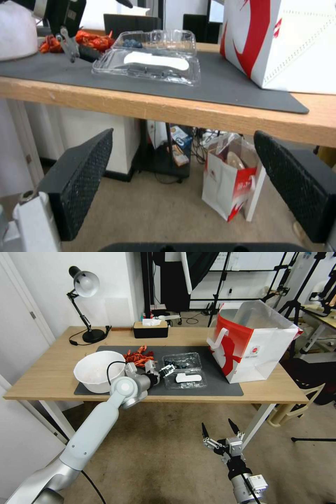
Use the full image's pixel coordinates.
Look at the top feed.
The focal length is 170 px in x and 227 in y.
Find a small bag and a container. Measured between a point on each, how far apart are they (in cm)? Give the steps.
Small bag: pixel (231, 181), depth ≈ 94.4 cm
Container: pixel (150, 55), depth ≈ 34.8 cm
Gap across the image ≈ 51.6 cm
Depth gap = 94.4 - 34.8 = 59.6 cm
Total distance = sqrt(gap across the image^2 + depth gap^2) = sqrt(51.6^2 + 59.6^2) = 78.8 cm
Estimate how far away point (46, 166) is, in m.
1.318
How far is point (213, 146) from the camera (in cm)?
110.0
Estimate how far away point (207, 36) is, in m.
2.486
